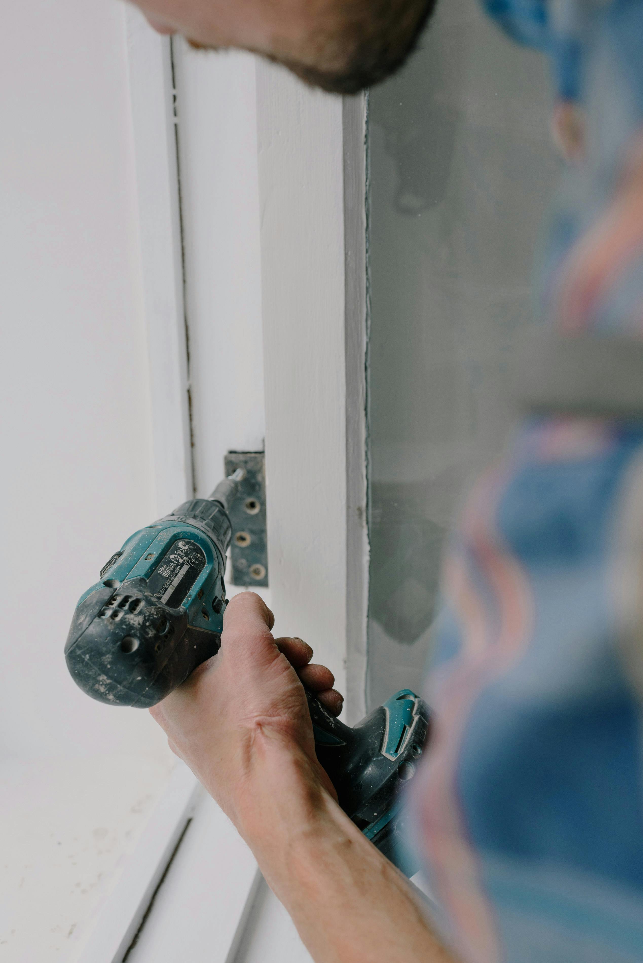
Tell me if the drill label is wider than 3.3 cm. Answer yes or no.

no

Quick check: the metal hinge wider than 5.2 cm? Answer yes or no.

no

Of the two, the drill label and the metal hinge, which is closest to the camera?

drill label

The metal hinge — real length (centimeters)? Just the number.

9.6

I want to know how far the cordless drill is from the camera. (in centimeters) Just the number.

37.8

